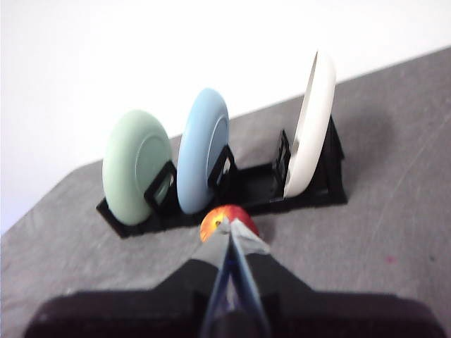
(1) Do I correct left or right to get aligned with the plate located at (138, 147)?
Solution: left
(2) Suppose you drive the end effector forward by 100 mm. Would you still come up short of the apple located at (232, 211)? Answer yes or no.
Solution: yes
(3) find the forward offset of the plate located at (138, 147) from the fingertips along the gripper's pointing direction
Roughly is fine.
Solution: 14 in
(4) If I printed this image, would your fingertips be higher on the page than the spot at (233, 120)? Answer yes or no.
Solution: no
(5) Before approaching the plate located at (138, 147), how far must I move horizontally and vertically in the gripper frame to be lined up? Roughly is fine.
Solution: 6 in to the left, 3 in down
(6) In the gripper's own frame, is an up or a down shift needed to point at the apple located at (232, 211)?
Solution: down
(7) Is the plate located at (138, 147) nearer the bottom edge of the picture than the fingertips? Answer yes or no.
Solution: no
